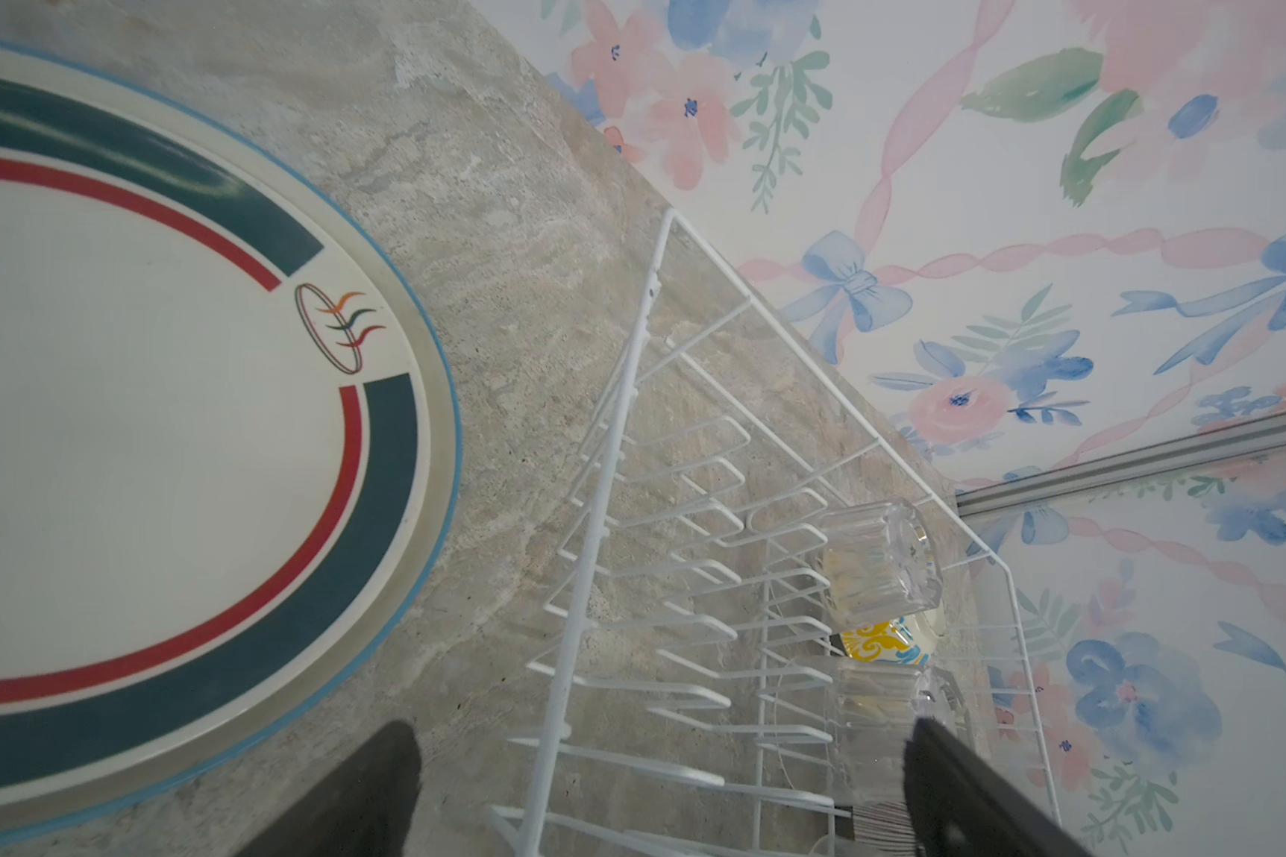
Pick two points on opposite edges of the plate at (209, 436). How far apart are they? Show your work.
Actual size ~ 19.7 cm
Opposite edges: (209, 121), (209, 767)
Size in pixels = 767 - 121 = 646 px
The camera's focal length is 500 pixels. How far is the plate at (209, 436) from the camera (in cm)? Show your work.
Depth = focal length * actual size / size in pixels = 500 * 19.7 / 646 = 15.2 cm
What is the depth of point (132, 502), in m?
0.15
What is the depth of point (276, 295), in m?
0.18
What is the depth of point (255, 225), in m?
0.18
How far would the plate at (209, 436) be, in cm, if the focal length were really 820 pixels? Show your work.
Depth = focal length * actual size / size in pixels = 820 * 19.7 / 646 = 25.0 cm
